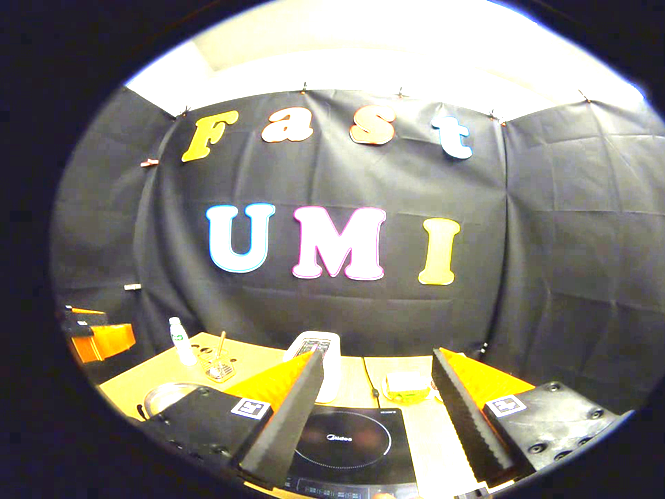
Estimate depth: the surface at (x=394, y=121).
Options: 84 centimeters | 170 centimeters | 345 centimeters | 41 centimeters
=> 84 centimeters
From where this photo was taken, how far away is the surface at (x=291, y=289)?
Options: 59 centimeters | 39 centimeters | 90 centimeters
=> 90 centimeters
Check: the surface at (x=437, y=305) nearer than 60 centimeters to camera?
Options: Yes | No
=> No
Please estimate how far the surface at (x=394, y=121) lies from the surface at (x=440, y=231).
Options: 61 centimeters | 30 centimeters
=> 61 centimeters
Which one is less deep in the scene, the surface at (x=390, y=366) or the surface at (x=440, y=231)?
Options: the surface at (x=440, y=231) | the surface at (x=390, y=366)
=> the surface at (x=390, y=366)
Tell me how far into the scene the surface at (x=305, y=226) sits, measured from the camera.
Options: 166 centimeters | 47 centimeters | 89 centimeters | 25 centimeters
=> 89 centimeters
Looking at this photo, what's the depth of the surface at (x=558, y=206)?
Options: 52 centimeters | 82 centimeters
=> 52 centimeters
